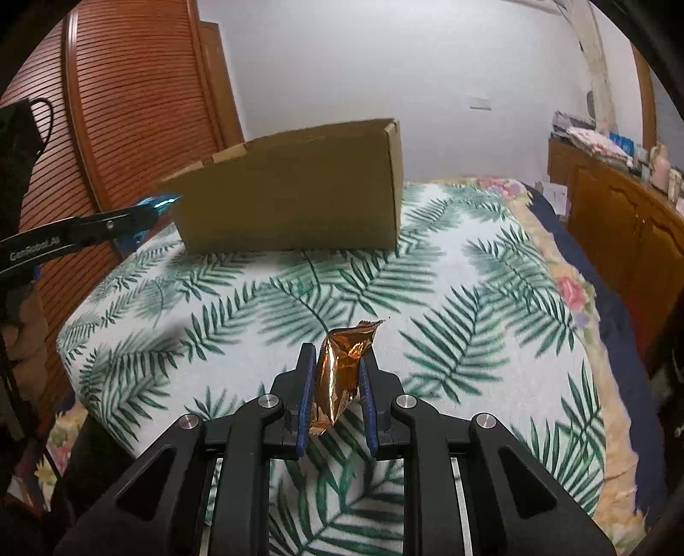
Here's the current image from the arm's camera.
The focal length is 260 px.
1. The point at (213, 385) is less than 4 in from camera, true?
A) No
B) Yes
A
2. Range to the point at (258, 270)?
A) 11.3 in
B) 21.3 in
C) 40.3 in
A
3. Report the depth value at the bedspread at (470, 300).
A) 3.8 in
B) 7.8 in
B
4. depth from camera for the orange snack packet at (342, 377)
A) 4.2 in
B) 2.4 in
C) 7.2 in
A
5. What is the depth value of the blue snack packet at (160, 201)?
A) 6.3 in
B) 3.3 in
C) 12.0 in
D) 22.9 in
A
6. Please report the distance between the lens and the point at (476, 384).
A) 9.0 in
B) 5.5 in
B
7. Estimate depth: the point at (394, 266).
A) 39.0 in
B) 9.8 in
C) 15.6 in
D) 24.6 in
B
